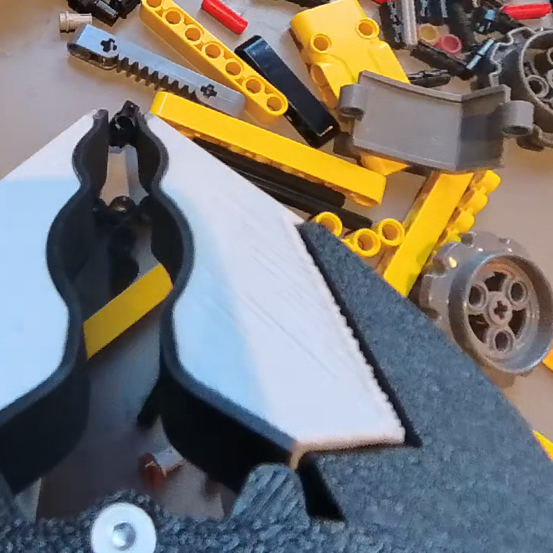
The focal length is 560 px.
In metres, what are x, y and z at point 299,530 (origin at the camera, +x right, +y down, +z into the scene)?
(0.001, 0.023, 0.060)

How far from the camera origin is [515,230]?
19.2 cm

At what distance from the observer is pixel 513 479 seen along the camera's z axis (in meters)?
0.074

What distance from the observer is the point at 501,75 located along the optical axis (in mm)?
191

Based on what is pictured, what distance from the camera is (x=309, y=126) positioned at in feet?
0.554

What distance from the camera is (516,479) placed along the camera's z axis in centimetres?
7.4

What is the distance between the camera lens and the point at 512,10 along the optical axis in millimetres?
200

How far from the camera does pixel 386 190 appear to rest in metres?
0.181

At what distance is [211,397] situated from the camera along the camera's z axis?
7.3 centimetres

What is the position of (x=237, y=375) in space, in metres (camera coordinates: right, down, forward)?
(-0.006, 0.012, 0.076)

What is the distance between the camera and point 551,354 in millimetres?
187
